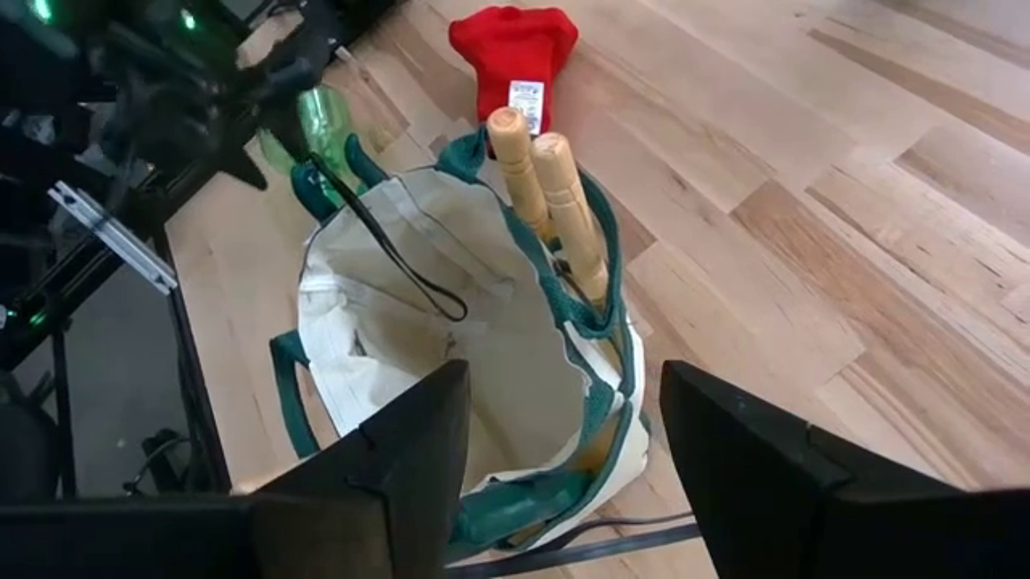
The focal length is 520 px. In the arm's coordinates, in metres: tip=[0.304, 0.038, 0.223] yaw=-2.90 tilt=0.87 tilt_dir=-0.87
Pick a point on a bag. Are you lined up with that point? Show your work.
Bag: at (435, 282)
Where the gripper would land, going straight down: (732, 461)
Gap right in the picture ≈ -0.172 m
Gap up in the picture ≈ 0.122 m
Picture right, in the arm's axes = (cos(yaw), sin(yaw)) = (cos(-2.90), sin(-2.90)) = (-0.971, -0.239)
Picture up, in the arm's axes = (-sin(yaw), cos(yaw)) = (0.239, -0.971)
Move = gap right × picture right + gap up × picture up = -0.172 × (-0.971, -0.239) + 0.122 × (0.239, -0.971) = (0.196, -0.077) m
Target = tip + move = (0.304, 0.038) + (0.196, -0.077) = (0.500, -0.039) m
Length of the move = √(0.196² + (-0.077)²) = 0.211 m
Lined up (within 0.02 m)? 0.211 ≥ 0.02, so no
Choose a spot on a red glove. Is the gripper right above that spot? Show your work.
Red glove: at (512, 41)
Where the gripper would land, going straight down: (732, 461)
Gap right in the picture ≈ -0.110 m
Gap up in the picture ≈ 0.319 m
Picture right, in the arm's axes = (cos(yaw), sin(yaw)) = (cos(-2.90), sin(-2.90)) = (-0.971, -0.239)
Picture up, in the arm's axes = (-sin(yaw), cos(yaw)) = (0.239, -0.971)
Move = gap right × picture right + gap up × picture up = -0.110 × (-0.971, -0.239) + 0.319 × (0.239, -0.971) = (0.183, -0.283) m
Target = tip + move = (0.304, 0.038) + (0.183, -0.283) = (0.487, -0.245) m
Length of the move = √(0.183² + (-0.283)²) = 0.337 m
Lined up (within 0.02 m)? 0.337 ≥ 0.02, so no
